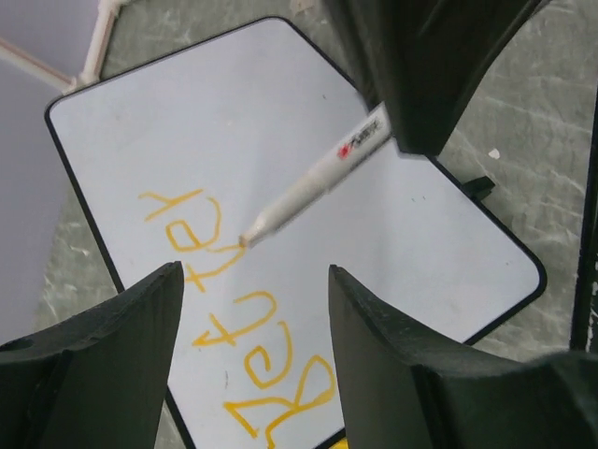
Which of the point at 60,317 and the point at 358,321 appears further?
the point at 60,317

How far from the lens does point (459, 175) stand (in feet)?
1.313

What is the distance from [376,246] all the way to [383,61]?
244 millimetres

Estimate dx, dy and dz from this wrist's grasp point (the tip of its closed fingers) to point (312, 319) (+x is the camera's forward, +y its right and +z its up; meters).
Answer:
(0.154, 0.026, -0.052)

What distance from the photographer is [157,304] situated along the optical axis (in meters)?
0.111

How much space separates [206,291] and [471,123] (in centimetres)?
29.9

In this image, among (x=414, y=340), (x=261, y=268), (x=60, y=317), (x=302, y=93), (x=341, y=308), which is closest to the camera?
(x=414, y=340)

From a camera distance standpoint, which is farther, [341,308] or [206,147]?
[206,147]

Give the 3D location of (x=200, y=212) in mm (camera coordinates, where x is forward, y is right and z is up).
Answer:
(345, -86, 10)

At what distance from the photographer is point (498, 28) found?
4.13 inches

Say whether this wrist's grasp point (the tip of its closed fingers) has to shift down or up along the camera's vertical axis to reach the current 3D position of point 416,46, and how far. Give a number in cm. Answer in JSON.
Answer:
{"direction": "up", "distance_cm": 6.2}

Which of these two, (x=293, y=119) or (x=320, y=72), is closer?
(x=293, y=119)

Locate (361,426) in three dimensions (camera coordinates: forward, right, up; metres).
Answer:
(0.094, 0.014, -0.047)

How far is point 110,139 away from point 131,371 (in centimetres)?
34.8

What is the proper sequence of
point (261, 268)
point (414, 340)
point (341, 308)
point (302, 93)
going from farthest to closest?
point (302, 93), point (261, 268), point (341, 308), point (414, 340)

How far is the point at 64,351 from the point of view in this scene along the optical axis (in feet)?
0.217

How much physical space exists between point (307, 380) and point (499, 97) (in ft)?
1.045

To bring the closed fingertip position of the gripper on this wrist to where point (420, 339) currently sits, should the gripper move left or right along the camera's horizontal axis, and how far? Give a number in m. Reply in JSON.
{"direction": "right", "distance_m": 0.041}

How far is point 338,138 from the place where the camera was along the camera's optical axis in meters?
0.394

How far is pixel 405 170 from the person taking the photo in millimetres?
376

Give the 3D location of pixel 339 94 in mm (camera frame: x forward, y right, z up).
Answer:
(423, 41, 134)

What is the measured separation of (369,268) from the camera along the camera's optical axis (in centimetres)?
32.5

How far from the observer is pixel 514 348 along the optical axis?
1.159ft

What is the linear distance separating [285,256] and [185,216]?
0.094m

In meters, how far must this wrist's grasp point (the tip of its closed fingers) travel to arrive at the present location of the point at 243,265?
0.177

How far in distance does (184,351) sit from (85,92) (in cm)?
30.4

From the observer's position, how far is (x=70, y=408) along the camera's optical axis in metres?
0.063
